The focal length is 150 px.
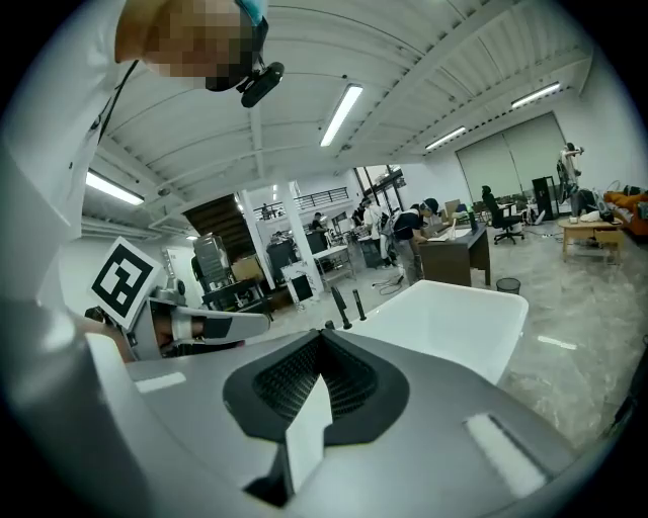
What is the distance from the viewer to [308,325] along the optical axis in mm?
2102

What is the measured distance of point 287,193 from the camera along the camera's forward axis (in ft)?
9.34

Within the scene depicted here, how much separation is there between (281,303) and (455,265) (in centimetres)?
287.5

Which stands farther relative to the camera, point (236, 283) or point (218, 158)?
point (236, 283)

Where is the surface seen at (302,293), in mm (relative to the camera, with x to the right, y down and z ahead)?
(-435, 667, 2692)

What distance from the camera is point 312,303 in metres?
2.71

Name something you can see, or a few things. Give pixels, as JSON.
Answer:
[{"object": "tub", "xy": [455, 319]}]

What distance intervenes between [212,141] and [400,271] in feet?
12.01

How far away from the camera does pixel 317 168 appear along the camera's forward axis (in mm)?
2995

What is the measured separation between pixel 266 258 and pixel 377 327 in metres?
2.75

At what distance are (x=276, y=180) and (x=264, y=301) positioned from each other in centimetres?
234.5

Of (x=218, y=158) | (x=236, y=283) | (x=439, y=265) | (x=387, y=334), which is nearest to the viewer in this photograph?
(x=387, y=334)

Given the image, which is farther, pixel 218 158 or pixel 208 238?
pixel 208 238

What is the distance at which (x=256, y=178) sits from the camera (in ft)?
8.44

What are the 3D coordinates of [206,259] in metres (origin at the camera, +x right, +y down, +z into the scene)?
(-2.302, 0.051, 2.498)

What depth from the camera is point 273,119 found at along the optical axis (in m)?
1.56

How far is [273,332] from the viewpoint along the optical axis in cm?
213.5

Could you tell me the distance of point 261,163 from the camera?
2.22 metres
